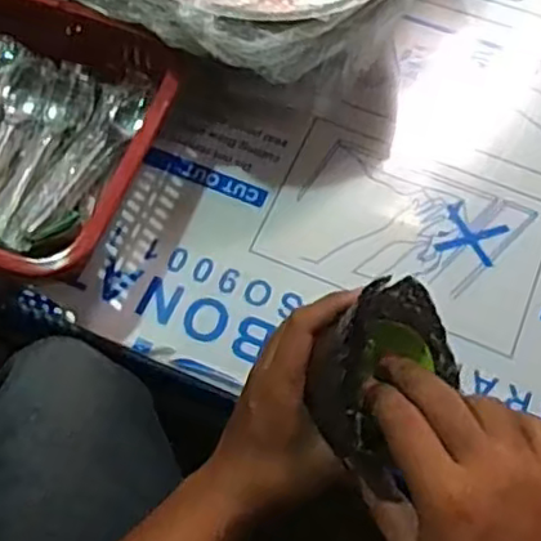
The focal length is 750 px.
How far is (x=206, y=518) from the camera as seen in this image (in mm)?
438

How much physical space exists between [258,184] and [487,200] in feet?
0.699

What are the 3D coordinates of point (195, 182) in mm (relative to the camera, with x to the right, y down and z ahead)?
(-70, -82, 700)

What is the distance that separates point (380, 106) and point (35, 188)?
0.335 metres

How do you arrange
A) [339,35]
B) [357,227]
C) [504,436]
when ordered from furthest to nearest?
[357,227]
[339,35]
[504,436]

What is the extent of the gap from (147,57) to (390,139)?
0.240 m

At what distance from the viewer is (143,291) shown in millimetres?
658

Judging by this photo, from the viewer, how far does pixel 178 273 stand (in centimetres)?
66.2

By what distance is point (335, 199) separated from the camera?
0.694 metres

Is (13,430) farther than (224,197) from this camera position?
No

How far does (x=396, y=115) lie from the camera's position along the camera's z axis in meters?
0.730

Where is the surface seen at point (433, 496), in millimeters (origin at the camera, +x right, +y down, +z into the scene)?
(74, 103, 341)

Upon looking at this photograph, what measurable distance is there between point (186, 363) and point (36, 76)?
0.305 meters

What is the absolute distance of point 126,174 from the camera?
625 millimetres

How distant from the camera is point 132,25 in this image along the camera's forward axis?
2.039ft

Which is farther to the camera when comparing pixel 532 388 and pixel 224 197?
pixel 224 197

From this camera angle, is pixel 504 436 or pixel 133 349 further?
pixel 133 349

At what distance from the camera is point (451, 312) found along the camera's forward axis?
2.124ft

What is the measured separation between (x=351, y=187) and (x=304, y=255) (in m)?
0.084

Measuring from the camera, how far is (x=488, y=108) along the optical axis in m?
0.734

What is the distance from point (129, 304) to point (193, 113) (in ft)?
0.660

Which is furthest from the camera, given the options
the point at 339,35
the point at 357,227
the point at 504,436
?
the point at 357,227

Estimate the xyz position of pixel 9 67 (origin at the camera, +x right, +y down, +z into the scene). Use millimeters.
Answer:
(-245, -190, 707)
